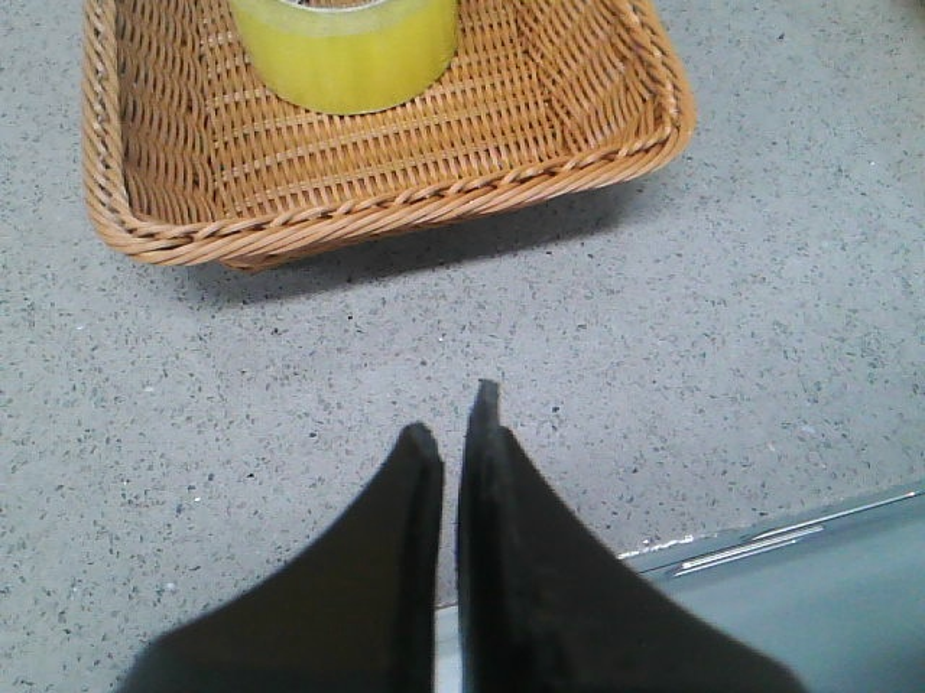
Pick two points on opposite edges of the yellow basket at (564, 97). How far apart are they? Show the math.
Real size: about 24.0 cm
Opposite edges: (84, 134), (690, 134)
Size in the image = 690 - 84 = 606 px
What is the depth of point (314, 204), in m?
0.33
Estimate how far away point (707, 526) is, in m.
0.28
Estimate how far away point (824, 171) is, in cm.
35.8
